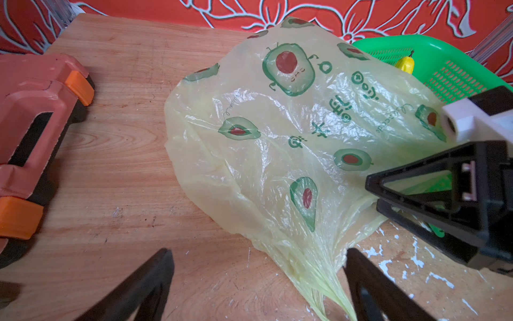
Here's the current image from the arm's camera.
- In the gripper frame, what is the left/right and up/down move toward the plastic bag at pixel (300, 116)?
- right by 4.4 centimetres, up by 3.6 centimetres
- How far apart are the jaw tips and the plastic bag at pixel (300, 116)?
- ~14.0 centimetres
